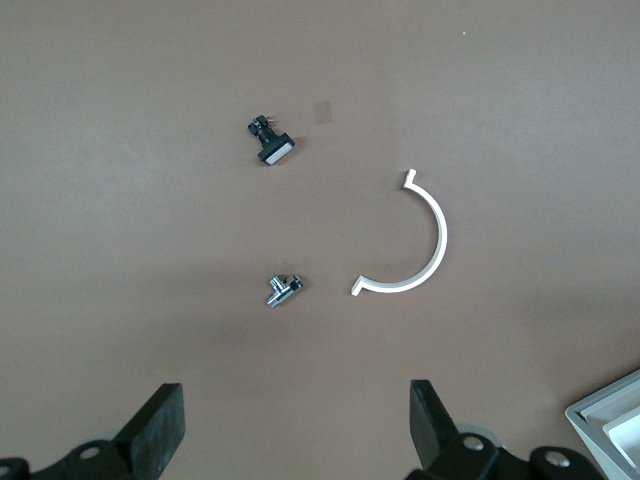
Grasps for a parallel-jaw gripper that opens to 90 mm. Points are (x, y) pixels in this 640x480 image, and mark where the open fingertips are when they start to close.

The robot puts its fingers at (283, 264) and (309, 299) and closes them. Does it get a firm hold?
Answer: Yes

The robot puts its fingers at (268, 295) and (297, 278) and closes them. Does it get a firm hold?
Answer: No

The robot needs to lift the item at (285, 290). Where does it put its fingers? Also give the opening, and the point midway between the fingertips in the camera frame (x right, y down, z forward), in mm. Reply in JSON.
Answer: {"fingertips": [[268, 271], [294, 301]], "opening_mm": 58, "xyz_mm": [-62, 63, 579]}

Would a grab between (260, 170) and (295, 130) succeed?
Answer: Yes

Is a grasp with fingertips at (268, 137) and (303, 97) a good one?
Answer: No

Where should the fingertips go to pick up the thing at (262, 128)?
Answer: [[252, 157], [294, 130]]

